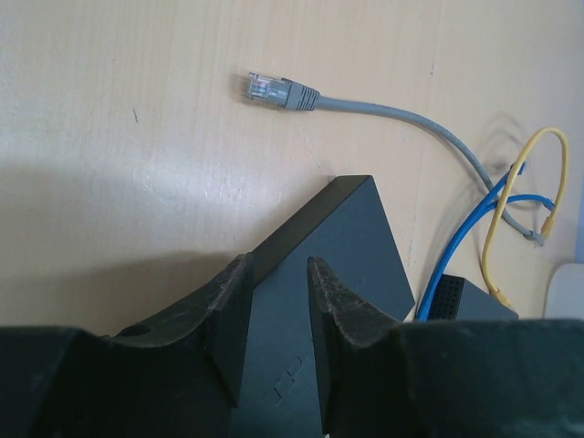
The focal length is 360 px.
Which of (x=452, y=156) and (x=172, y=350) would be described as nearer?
(x=172, y=350)

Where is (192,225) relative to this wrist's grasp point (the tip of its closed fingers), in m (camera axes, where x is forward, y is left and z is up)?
(0.005, 0.038, 0.016)

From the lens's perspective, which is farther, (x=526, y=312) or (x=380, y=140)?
(x=526, y=312)

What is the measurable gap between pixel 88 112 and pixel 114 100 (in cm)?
1.1

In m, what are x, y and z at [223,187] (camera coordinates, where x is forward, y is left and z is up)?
(0.163, 0.033, 0.017)

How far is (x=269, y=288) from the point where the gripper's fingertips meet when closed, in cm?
1.2

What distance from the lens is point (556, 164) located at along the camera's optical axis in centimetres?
54.4

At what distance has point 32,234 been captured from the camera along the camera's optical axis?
0.382 ft

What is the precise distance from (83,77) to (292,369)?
142 mm

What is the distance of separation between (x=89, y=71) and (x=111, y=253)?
0.214 feet

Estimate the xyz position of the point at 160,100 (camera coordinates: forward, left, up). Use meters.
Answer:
(0.141, 0.053, 0.049)

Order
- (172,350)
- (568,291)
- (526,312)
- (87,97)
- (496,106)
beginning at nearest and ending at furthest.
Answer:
(172,350) < (87,97) < (496,106) < (526,312) < (568,291)

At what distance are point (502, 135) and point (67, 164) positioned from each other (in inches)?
16.12

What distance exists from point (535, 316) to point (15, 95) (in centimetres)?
62.1

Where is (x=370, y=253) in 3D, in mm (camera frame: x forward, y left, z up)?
(190, -41, -15)

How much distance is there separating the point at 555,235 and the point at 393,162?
47.3 cm

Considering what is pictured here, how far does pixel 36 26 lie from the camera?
4.49 inches

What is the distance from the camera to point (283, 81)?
6.66 inches

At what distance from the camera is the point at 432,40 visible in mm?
275

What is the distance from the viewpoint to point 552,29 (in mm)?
485

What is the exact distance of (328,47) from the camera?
20.1 centimetres

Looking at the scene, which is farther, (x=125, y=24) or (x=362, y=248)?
(x=362, y=248)

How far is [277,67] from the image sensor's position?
179 mm

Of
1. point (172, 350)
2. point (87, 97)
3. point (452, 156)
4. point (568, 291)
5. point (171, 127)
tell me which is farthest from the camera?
point (568, 291)

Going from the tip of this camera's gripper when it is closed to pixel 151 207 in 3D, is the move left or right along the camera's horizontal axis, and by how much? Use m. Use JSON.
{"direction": "left", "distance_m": 0.051}

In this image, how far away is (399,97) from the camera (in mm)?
250

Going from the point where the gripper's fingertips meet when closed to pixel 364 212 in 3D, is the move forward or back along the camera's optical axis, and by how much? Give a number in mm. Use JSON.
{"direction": "forward", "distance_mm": 37}
